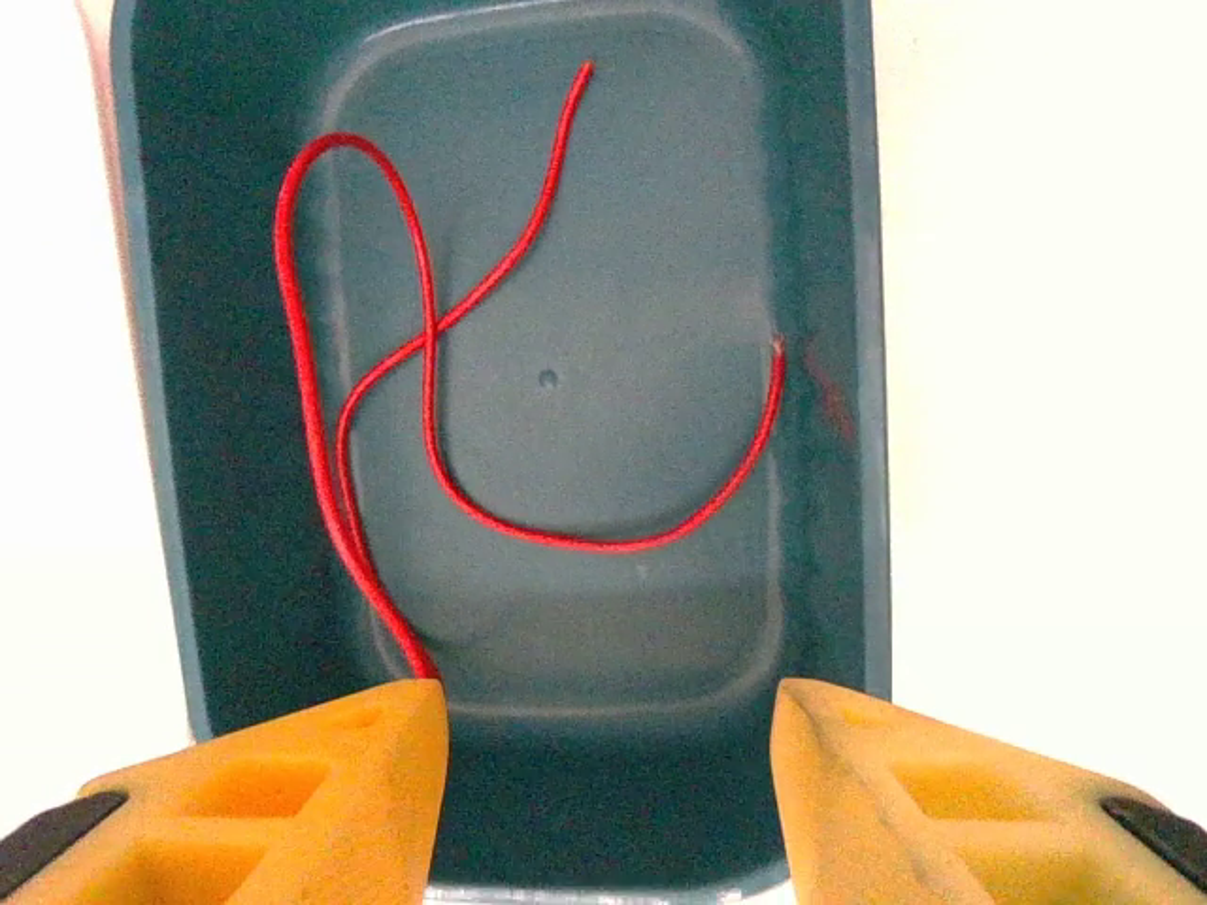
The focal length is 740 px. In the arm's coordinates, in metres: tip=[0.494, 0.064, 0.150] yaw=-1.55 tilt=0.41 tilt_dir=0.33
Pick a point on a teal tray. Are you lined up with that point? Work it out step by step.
Teal tray: at (836, 283)
Going straight down, the gripper lands at: (663, 534)
Gap right in the image ≈ 0.039 m
Gap up in the image ≈ 0.066 m
Image right, in the arm's axes = (cos(yaw), sin(yaw)) = (cos(-1.55), sin(-1.55)) = (0.021, -1.000)
Image up, in the arm's axes = (-sin(yaw), cos(yaw)) = (1.000, 0.021)
Move = gap right · image right + gap up · image up = 0.039 · (0.021, -1.000) + 0.066 · (1.000, 0.021) = (0.067, -0.038) m
New position = tip + move = (0.494, 0.064) + (0.067, -0.038) = (0.561, 0.026) m
Distance to move = √(0.067² + (-0.038)²) = 0.077 m
Lined up (within 0.02 m)? 0.077 ≥ 0.02, so no
